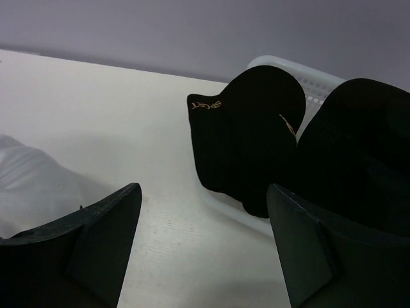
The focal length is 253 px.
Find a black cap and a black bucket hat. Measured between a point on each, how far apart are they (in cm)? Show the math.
Black cap: pixel (247, 137), depth ~ 30.6 cm
Black bucket hat: pixel (365, 146), depth ~ 31.8 cm
Difference across the image ~ 15.4 cm
Depth difference = 31.8 - 30.6 = 1.2 cm
Straight-line distance = sqrt(difference across the image**2 + depth difference**2) = sqrt(15.4**2 + 1.2**2) = 15.4 cm
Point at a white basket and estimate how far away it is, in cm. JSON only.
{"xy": [308, 74], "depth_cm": 39.8}
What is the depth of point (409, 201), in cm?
24.3
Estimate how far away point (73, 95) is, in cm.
49.6
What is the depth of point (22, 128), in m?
0.469
